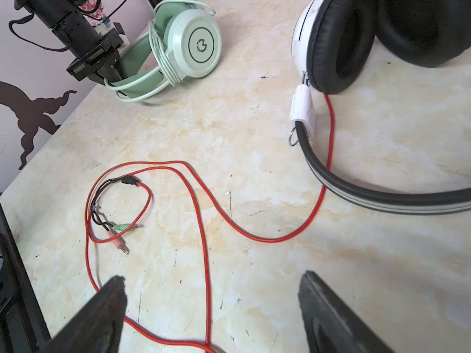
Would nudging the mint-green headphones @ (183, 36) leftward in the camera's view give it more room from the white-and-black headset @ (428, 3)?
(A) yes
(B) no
A

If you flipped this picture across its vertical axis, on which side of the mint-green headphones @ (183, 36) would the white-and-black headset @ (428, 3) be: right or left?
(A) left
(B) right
A

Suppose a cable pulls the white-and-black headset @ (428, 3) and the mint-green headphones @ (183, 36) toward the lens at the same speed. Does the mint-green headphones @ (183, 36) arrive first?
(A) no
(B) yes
A

